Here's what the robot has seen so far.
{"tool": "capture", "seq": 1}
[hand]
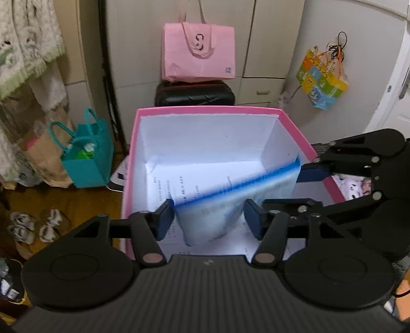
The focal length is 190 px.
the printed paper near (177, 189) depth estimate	273mm.
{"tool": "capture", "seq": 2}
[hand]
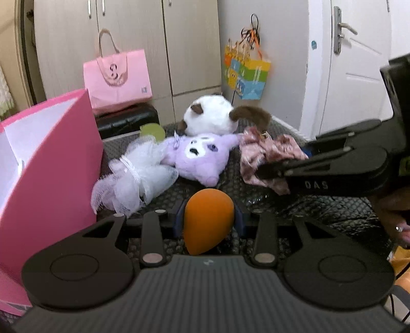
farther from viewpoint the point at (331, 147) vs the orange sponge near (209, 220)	The point at (331, 147).
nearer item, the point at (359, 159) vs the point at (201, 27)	The point at (359, 159).
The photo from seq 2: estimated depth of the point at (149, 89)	820mm.
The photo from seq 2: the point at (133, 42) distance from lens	792mm.
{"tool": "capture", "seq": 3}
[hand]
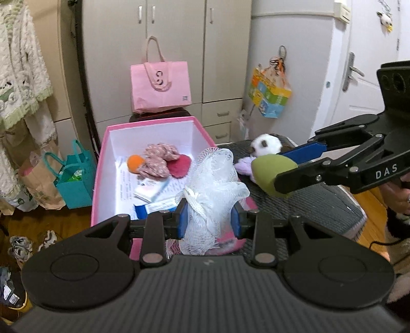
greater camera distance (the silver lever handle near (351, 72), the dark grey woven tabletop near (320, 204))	The silver lever handle.
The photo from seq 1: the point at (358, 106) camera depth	650mm.
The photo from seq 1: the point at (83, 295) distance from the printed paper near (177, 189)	239mm.
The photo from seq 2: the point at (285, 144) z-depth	189mm.
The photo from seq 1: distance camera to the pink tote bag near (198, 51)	722mm.
